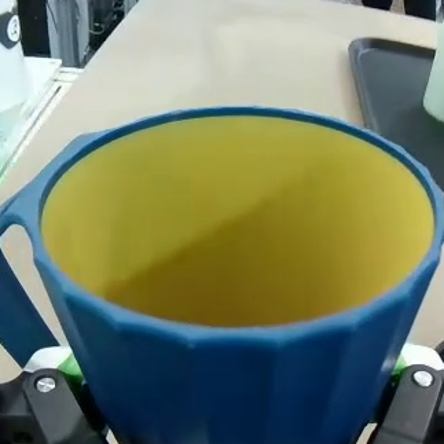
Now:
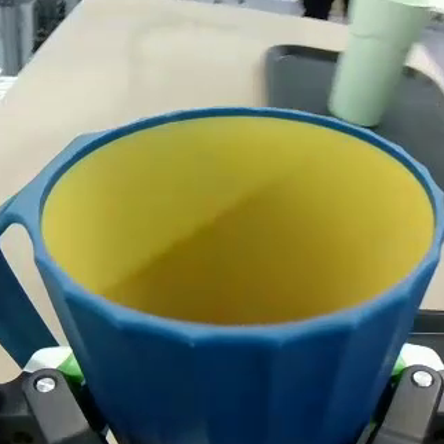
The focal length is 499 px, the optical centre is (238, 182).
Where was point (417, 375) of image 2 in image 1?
on the gripper
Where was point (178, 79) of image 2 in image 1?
[261, 72]
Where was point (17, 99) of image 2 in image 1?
[81, 92]
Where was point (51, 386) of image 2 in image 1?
on the gripper
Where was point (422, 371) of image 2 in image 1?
on the gripper
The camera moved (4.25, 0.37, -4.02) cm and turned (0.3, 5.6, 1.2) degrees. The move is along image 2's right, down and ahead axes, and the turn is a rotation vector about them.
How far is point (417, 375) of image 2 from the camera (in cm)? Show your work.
Same point in image 1: it moves with the camera, so can't triangulate
Estimated depth: about 9.8 cm
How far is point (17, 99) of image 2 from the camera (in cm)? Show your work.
Same point in image 1: (81, 92)
Lens distortion: too large to triangulate
Estimated depth: about 51.8 cm
